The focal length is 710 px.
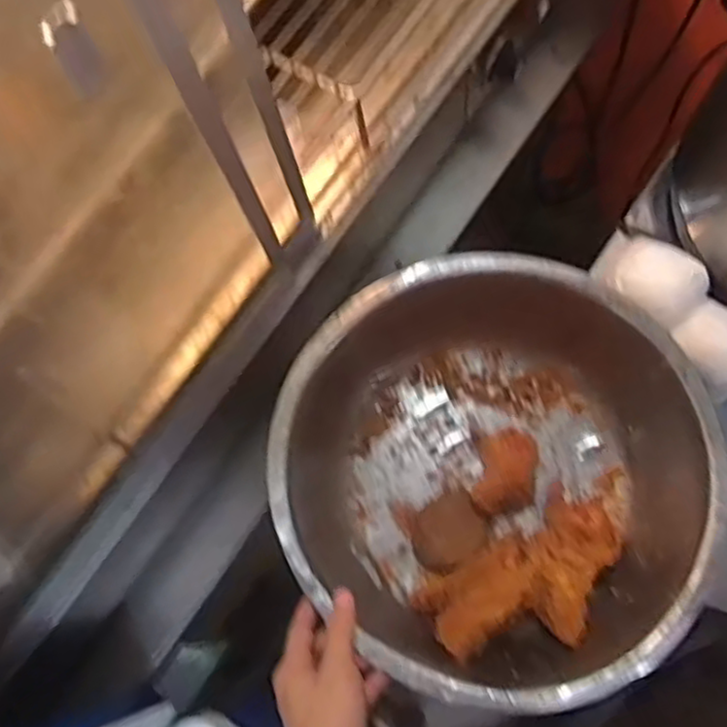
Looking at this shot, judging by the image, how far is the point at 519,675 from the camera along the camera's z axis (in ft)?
1.889

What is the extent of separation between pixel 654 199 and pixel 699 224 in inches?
3.48

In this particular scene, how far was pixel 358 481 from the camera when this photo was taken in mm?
726

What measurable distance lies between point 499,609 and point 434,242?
0.432 metres

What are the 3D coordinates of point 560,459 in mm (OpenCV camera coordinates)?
(198, 96, 715)

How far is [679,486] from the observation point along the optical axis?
0.650 metres

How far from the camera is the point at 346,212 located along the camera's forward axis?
0.676 metres

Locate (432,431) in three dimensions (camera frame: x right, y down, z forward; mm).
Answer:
(73, 70, 744)

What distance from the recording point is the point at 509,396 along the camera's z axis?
745 millimetres

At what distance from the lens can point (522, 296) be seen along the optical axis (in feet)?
2.393

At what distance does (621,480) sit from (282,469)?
332 mm

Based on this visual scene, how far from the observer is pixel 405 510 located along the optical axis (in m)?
0.723

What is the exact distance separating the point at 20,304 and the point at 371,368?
0.430 m

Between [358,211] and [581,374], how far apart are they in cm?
27.8

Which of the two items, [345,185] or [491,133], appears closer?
[345,185]

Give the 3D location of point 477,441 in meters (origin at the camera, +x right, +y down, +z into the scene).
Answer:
(0.118, 0.081, 0.739)

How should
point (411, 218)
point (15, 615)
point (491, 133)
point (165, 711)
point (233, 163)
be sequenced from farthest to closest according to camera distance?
point (491, 133)
point (411, 218)
point (165, 711)
point (15, 615)
point (233, 163)

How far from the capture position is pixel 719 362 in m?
0.659

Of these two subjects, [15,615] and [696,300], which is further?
[696,300]

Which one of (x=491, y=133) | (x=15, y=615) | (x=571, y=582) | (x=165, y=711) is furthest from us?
(x=491, y=133)

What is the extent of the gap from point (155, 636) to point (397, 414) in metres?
0.332

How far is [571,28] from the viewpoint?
97.0cm

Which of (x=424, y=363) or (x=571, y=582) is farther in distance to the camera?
(x=424, y=363)
